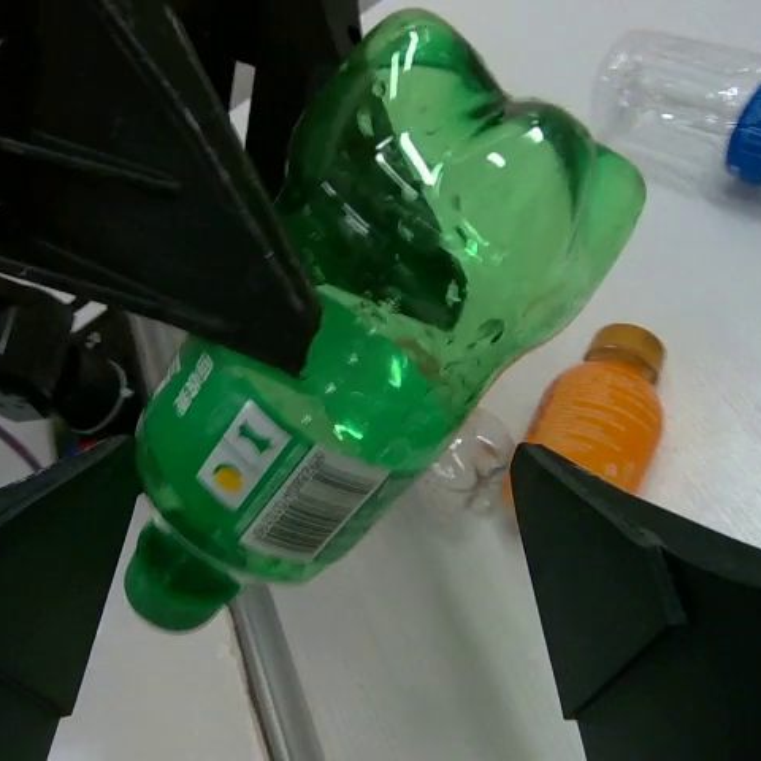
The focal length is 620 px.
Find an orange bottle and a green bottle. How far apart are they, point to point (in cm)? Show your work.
Orange bottle: at (598, 416), depth ≈ 30.0 cm
Green bottle: at (457, 214), depth ≈ 11.7 cm
Gap in the image plane ≈ 11.0 cm
Depth gap = 30.0 - 11.7 = 18.3 cm
Total distance = sqrt(gap in the image plane^2 + depth gap^2) = sqrt(11.0^2 + 18.3^2) = 21.4 cm
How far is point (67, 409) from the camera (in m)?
0.492
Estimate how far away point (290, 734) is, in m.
0.366
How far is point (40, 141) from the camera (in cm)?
12.9
